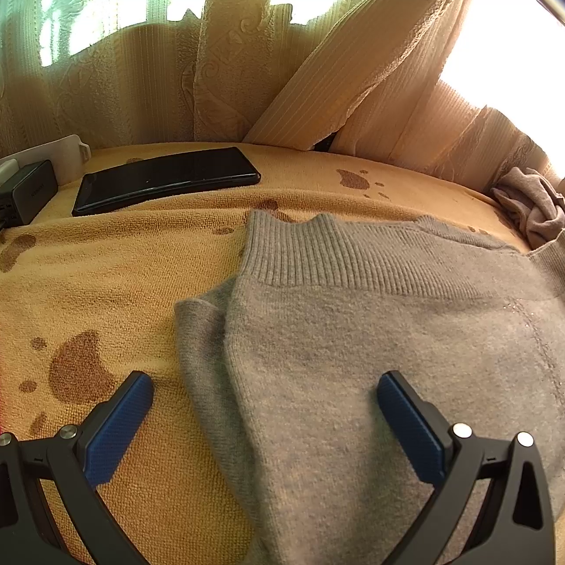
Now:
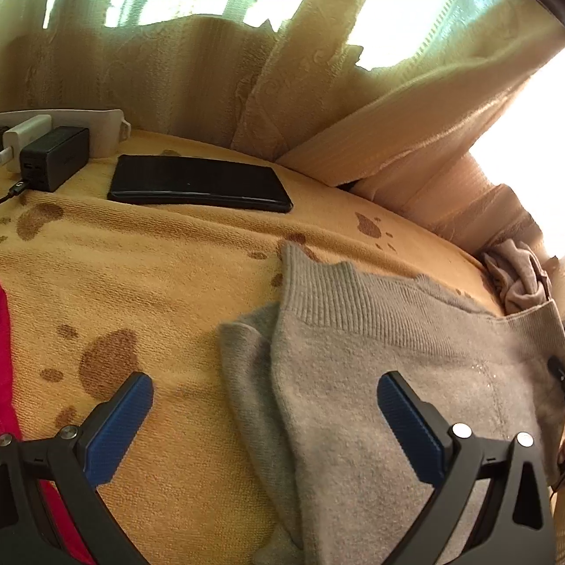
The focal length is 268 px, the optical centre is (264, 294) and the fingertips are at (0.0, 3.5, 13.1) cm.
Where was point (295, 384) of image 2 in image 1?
[257, 357]
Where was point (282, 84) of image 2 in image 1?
[219, 62]
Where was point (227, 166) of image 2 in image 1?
[188, 156]
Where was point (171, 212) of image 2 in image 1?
[131, 211]
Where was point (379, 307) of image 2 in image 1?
[367, 253]
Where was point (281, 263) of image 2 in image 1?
[251, 233]
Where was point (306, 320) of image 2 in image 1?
[272, 282]
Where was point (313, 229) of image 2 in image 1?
[284, 192]
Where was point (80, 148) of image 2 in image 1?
[45, 179]
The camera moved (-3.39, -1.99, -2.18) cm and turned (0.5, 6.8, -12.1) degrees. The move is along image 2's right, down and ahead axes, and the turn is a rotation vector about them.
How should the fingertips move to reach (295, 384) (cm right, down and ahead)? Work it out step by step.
In image 1: (257, 357)
Lens distortion: small
With the camera's turn undone = (257, 357) rotated by (-0.5, -6.8, 12.1) degrees = (212, 354)
Shift in x = 212 - 295 = -83 px
Pixels from centre = 212 - 264 = -52 px
Depth = (focal length * move right - pixels from centre * move ahead) / shift = (268 * (-3.39) - (-52) * (-2.18)) / (-83) = (-908.52 - 113.36) / (-83) = -1021.88 / (-83) = 12.3 cm
Right of the camera ≈ 1.5 cm
Down from the camera ≈ 4.3 cm
Offset = (right, down, depth) - fingertips = (1.5, 4.3, 12.3) - (0.0, 3.5, 13.1) = (1.5, 0.8, -0.8) cm
Would closing now pinch that exact spot? yes
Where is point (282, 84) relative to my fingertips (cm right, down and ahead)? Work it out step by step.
In image 1: (219, 62)
Lens distortion: too large to triangulate
Estimated depth ≈ 20.2 cm
Right of the camera ≈ 1.7 cm
Down from the camera ≈ -20.5 cm
Offset = (right, down, depth) - fingertips = (1.7, -20.5, 20.2) - (0.0, 3.5, 13.1) = (1.7, -24.0, 7.1) cm
Would closing now pinch that exact spot? no
